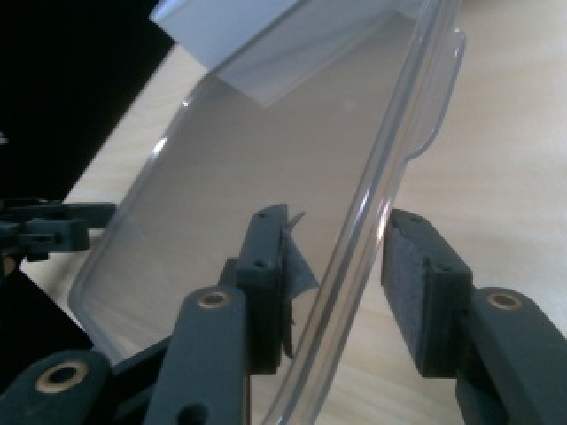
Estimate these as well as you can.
What is the depth value of the lid at 218,204?

0.276 m.

If you measured straight from the lid at 218,204 to the point at 365,386 with a ruler, what would you get?

0.171 m.

How far into the scene is the point at 188,135, counting from the camera?

0.374 m.

